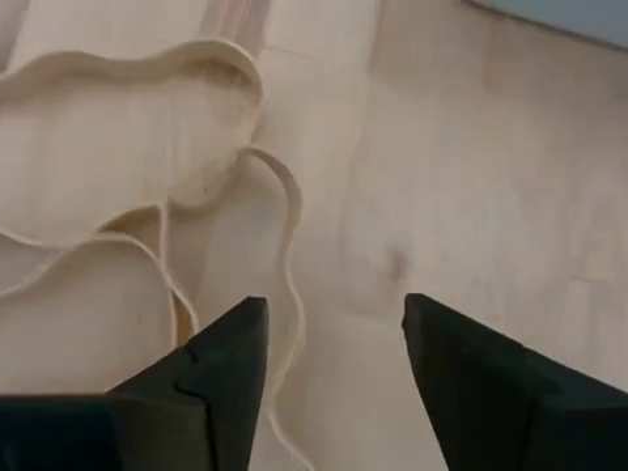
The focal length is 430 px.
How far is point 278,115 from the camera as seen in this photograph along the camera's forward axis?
0.558 ft

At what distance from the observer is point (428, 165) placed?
0.570 ft

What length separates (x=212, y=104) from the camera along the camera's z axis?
168 mm

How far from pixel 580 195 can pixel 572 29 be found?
0.071 m

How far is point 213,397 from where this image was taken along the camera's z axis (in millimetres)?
60

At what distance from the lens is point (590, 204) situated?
7.04 inches

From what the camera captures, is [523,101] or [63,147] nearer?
[63,147]

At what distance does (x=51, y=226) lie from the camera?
155 mm

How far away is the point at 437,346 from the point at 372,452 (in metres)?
0.093

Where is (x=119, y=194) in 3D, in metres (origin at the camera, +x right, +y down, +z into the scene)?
(-0.075, -0.016, 0.159)

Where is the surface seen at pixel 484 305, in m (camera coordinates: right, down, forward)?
(0.067, 0.027, 0.168)

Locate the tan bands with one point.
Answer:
(124, 196)

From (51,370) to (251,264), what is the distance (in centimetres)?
8.2

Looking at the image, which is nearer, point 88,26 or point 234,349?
point 234,349

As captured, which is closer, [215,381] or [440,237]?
[215,381]

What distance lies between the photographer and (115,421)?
0.034 meters

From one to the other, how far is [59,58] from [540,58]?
20.0cm

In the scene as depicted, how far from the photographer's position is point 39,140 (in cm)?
15.9
